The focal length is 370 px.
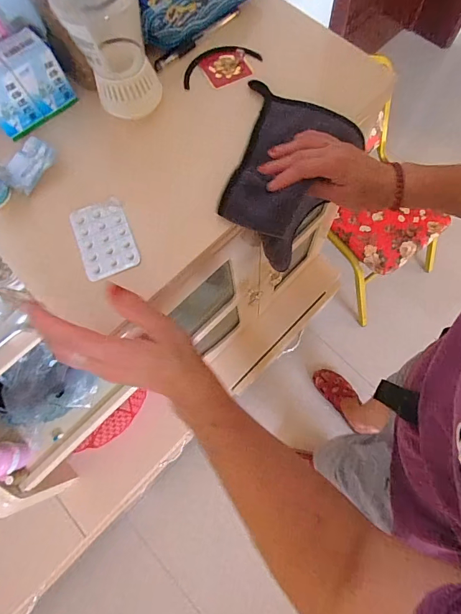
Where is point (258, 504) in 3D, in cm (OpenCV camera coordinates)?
(2.3, 14.6, 29.8)

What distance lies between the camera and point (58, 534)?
1.059 m

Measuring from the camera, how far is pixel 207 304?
65.6 centimetres

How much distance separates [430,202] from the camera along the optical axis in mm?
361

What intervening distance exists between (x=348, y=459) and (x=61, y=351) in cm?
48.4

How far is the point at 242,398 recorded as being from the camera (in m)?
1.210

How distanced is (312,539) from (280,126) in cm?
39.7

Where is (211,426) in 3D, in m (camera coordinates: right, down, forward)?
(-0.014, 0.094, 0.315)

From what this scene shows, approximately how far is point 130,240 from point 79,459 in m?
0.660

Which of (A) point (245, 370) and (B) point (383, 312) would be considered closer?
(A) point (245, 370)

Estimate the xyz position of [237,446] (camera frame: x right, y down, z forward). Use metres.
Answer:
(0.007, 0.108, 0.308)

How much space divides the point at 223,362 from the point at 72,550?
2.014ft

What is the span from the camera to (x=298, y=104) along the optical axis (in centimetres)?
40.5

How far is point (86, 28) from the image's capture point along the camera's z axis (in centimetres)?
31.2

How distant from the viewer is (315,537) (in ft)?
0.929

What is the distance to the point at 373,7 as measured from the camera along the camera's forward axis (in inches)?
49.01

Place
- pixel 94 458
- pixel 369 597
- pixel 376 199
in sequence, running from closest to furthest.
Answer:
pixel 369 597 < pixel 376 199 < pixel 94 458

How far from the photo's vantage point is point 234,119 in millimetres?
439

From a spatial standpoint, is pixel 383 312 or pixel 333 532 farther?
pixel 383 312

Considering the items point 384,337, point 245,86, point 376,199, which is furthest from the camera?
point 384,337

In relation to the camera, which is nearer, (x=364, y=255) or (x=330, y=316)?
(x=364, y=255)

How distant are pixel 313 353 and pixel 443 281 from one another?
545 mm

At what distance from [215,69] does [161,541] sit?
126.4 cm
